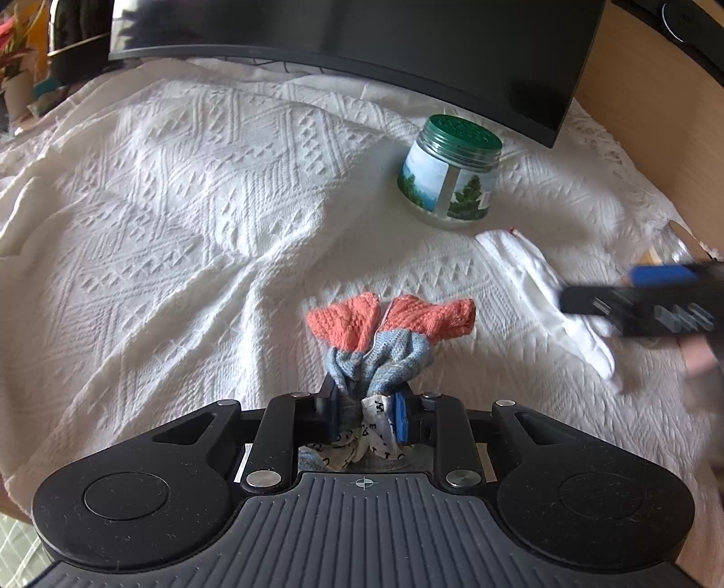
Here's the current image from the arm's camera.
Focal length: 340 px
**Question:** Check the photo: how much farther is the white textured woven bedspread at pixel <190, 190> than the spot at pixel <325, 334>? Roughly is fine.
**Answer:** about 8cm

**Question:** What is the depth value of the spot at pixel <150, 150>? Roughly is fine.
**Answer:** about 25cm

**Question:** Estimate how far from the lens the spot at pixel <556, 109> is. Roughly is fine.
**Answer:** about 24cm

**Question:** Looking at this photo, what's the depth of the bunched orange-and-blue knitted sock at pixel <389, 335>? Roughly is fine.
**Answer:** about 14cm

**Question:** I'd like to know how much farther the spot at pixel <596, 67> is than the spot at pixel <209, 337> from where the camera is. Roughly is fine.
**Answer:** about 10cm

